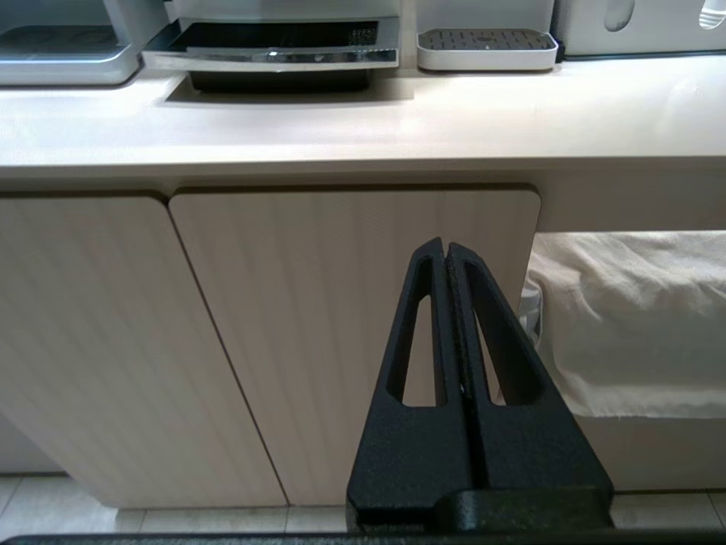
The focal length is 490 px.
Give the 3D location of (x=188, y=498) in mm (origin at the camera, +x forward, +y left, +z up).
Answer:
(1091, 375, -490)

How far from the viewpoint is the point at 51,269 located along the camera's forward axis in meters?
0.620

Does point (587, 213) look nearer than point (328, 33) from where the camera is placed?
Yes

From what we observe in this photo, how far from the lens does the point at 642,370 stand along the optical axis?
2.715 feet

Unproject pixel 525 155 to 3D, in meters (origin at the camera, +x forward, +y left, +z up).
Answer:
(0.490, -0.165, 0.119)

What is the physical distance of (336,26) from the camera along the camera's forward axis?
0.638 meters

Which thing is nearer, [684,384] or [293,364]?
[293,364]

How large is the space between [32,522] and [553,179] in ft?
4.322

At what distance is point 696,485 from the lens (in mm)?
1026

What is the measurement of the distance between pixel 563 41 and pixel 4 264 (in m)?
0.774

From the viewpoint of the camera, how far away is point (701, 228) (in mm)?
549

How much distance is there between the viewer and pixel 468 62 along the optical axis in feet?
2.117

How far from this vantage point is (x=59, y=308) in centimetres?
67.0

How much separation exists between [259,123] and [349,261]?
0.611 ft

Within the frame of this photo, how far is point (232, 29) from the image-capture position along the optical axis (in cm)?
64.5

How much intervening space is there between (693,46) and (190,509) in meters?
1.309

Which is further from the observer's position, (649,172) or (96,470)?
(96,470)
